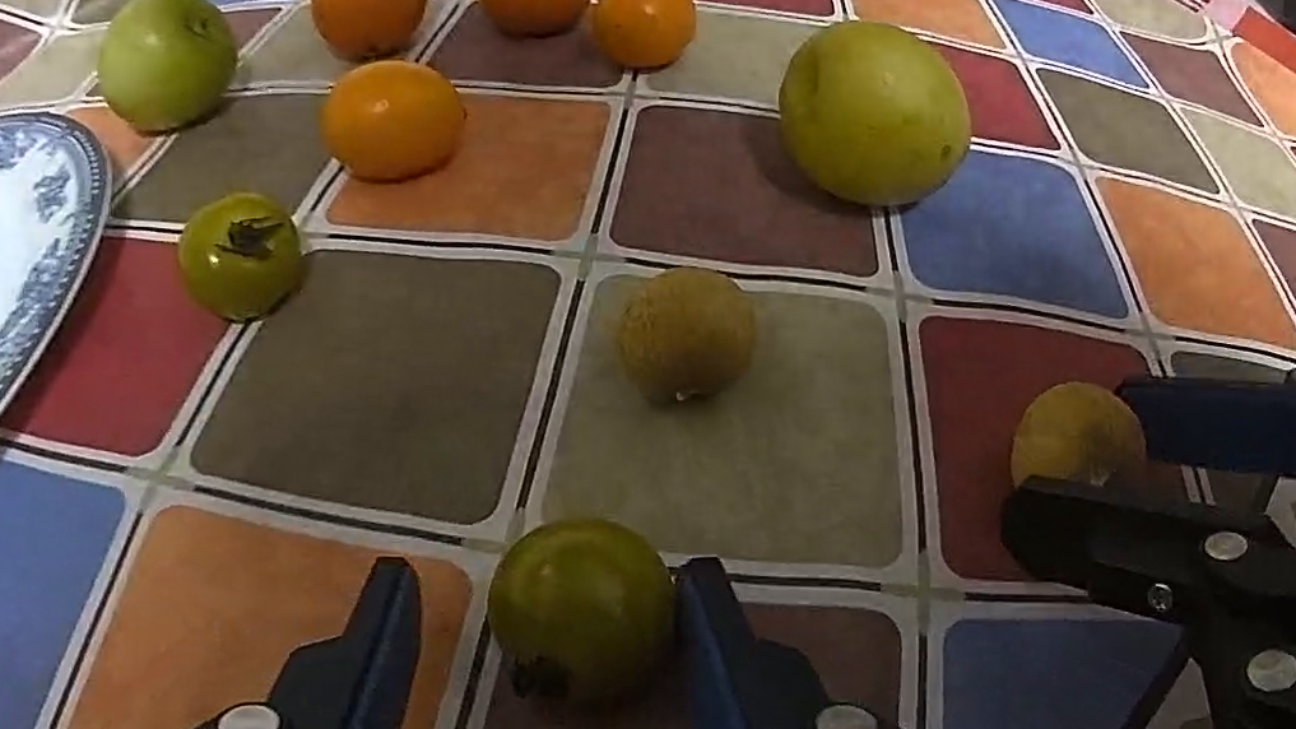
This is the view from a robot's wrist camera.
Which way, left or right, should the large yellow-green pomelo @ x=874, y=111 be pushed, as seen from the camera, to bring it to the middle of the picture?
left
To slide the brownish round fruit @ x=684, y=333 horizontally in the image until it touches the green apple @ x=167, y=60, which way does the brownish round fruit @ x=684, y=333 move, right or left?
left
After releasing the large yellow-green pomelo @ x=874, y=111, which way in the camera image should the wrist move to get to the small green persimmon @ x=240, y=270, left or right?
left
Reading the photo left to right like a line of English text, do you come to the small green persimmon @ x=240, y=270 before or after the photo's centre?
before
If the picture were mirrored top-to-bottom, would the green apple @ x=167, y=60 then sit nearer the bottom edge than the brownish round fruit @ x=684, y=333?
yes
Splitting the image down the middle and listing items per half, on which half's list, right or left, does the green apple @ x=167, y=60 appear?
left
